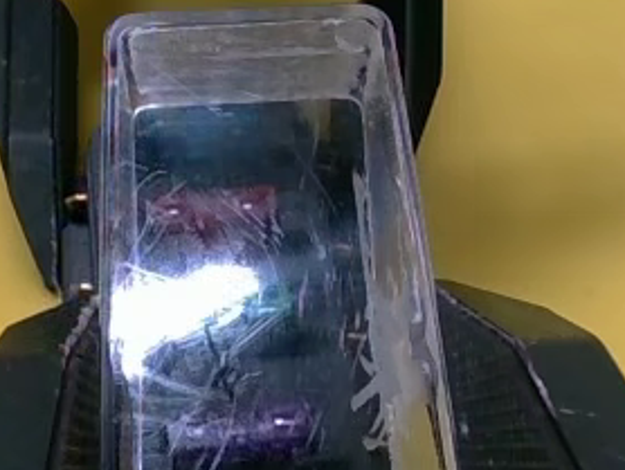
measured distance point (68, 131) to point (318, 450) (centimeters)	8
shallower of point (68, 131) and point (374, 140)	point (374, 140)
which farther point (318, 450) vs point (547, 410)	point (318, 450)
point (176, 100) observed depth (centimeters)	11
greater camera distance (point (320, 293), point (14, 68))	point (14, 68)
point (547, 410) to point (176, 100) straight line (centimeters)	6
